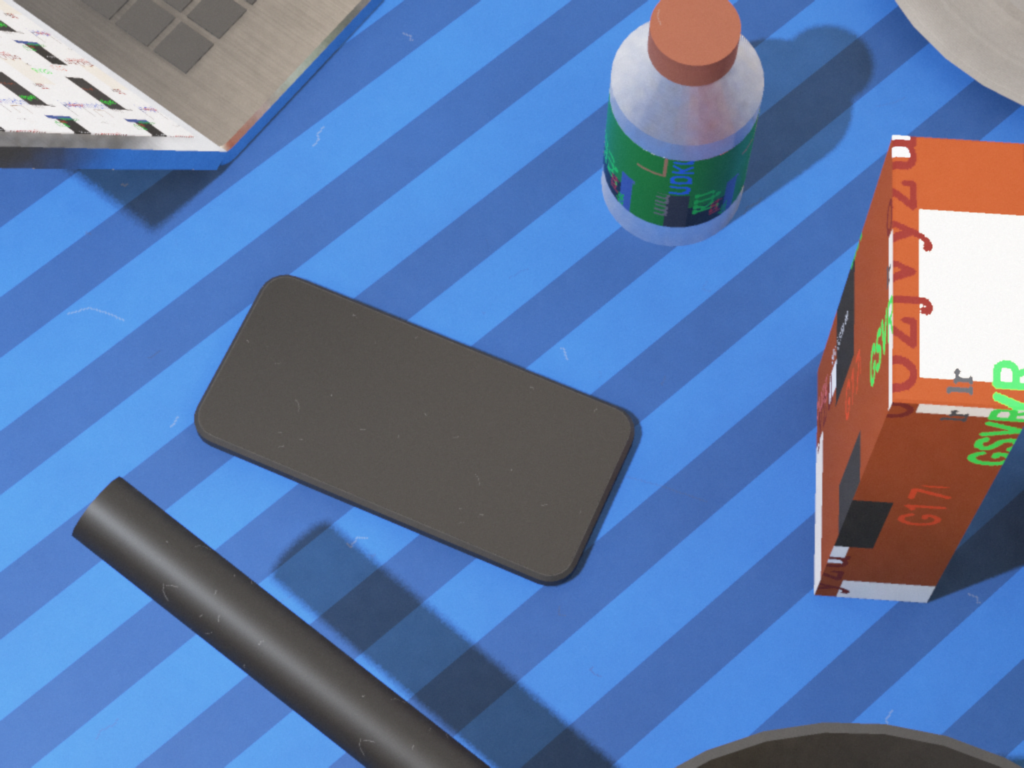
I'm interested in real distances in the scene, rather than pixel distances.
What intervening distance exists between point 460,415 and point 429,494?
3.1cm

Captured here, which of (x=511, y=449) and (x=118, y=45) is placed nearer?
(x=511, y=449)

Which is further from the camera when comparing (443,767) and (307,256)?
(307,256)

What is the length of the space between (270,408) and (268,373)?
0.044 ft

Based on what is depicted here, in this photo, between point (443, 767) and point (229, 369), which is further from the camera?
point (229, 369)

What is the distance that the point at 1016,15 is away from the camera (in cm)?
87.9

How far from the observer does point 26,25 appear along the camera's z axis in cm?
84.8

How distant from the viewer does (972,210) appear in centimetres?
66.0

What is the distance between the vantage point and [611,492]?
2.645ft

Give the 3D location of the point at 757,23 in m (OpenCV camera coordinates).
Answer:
(0.094, -0.138, 0.884)

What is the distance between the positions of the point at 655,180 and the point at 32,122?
21.3cm

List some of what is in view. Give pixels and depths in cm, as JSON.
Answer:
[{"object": "bottle", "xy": [681, 122], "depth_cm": 77.2}]

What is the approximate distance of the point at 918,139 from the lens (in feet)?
2.196

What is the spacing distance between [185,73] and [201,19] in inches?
0.93

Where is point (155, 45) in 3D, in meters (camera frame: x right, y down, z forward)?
(-0.133, -0.127, 0.863)

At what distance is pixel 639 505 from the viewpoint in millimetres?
804

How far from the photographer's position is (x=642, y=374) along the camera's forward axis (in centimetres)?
82.4

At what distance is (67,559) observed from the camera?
0.795 m
